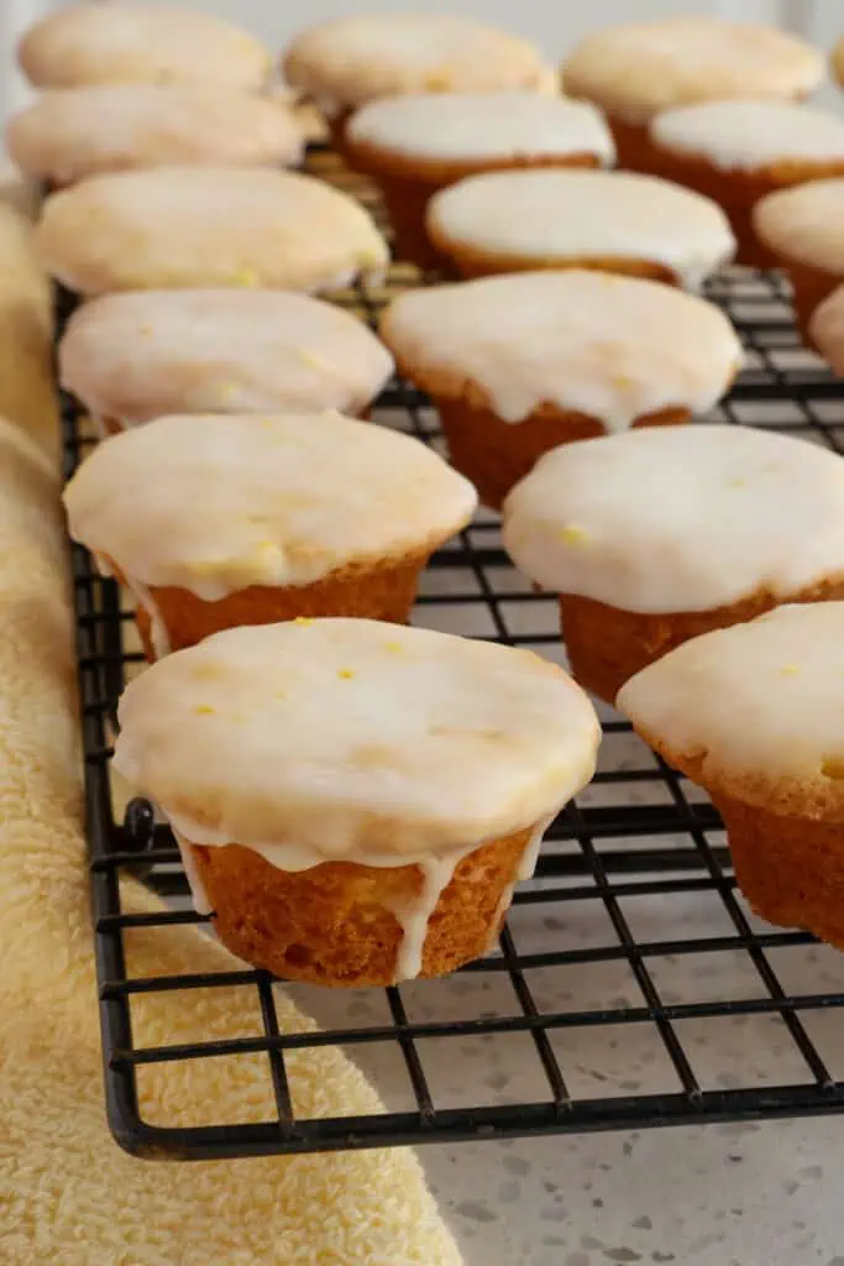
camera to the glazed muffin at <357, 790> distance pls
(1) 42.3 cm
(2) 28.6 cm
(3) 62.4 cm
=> (2) 28.6 cm
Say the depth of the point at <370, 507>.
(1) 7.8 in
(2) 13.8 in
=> (2) 13.8 in
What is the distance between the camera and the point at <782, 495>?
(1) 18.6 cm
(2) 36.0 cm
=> (2) 36.0 cm
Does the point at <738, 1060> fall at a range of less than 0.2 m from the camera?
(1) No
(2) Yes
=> (1) No
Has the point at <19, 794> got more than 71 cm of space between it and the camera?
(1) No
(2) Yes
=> (1) No
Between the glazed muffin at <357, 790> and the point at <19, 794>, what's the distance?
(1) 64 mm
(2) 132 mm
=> (1) 64 mm
